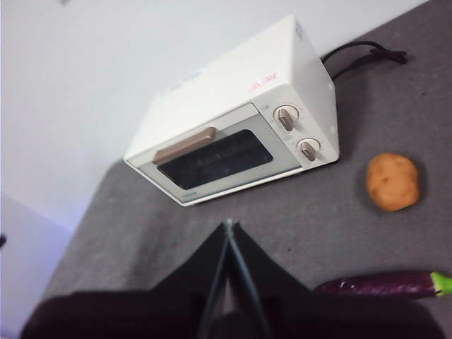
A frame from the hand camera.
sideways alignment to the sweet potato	Right 21.3 cm.
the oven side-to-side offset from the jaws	Right 1.0 cm.
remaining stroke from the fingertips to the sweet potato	26.9 cm.
